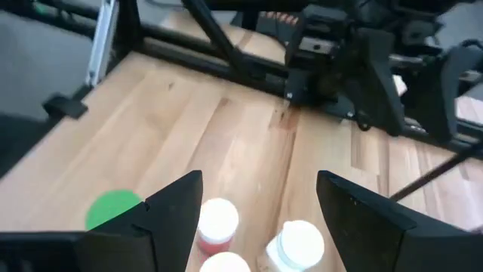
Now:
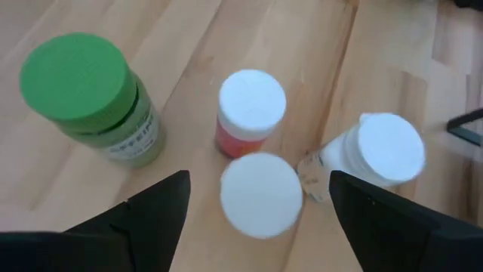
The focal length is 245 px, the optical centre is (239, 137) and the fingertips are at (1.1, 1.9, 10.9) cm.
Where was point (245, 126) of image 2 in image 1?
[214, 237]
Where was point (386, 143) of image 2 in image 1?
[300, 242]
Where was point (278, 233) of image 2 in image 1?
out of view
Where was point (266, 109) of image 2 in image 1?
[226, 225]
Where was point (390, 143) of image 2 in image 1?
[302, 242]
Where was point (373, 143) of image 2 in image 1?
[292, 243]
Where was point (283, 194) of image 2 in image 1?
out of view
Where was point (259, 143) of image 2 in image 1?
[226, 243]
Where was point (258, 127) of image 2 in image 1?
[222, 237]
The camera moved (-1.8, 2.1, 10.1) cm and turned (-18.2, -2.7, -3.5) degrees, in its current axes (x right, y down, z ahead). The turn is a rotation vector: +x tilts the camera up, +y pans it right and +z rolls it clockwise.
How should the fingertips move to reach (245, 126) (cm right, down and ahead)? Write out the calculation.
In image 1: (214, 237)
Lens distortion: small
Corrected for the turn = (214, 237) rotated by (18.2, 2.7, 3.5) degrees = (224, 153)
Parallax in y = 153 − 126 = 27 px
Pixels from centre = 153 − 137 = 16 px
Depth = (focal length × move down − pixels from centre × move ahead) / parallax = (245 × 2.1 − 16 × 10.1) / 27 = (514.5 − 161.6) / 27 = 352.9 / 27 = 13.1 cm
Right of the camera = (x − centre x) × depth / focal length = (245 − 239) × 13.1 / 245 = 0.3 cm
Down from the camera = (y − centre y) × depth / focal length = (126 − 137) × 13.1 / 245 = -0.6 cm
From the fingertips = (right, down, depth) − fingertips = (0.3, -0.6, 13.1) − (1.1, 1.9, 10.9) = (-0.8, -2.5, 2.2) cm
Would the fingertips close on that exact spot? no
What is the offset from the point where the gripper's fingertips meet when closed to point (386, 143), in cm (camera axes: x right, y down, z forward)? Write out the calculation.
In image 1: (300, 242)
Lens distortion: small
Corrected for the turn = (300, 242) rotated by (18.2, 2.7, 3.5) degrees = (303, 163)
Parallax in x = 303 − 386 = -83 px
Pixels from centre = 303 − 239 = 64 px
Depth = (focal length × move right − pixels from centre × move ahead) / parallax = (245 × (-1.8) − 64 × 10.1) / (-83) = (-441 − 646.4) / (-83) = -1087.4 / (-83) = 13.1 cm
Right of the camera = (x − centre x) × depth / focal length = (386 − 239) × 13.1 / 245 = 7.9 cm
Down from the camera = (y − centre y) × depth / focal length = (143 − 137) × 13.1 / 245 = 0.3 cm
From the fingertips = (right, down, depth) − fingertips = (7.9, 0.3, 13.1) − (1.1, 1.9, 10.9) = (6.8, -1.6, 2.2) cm
Would the fingertips close on that exact spot? no
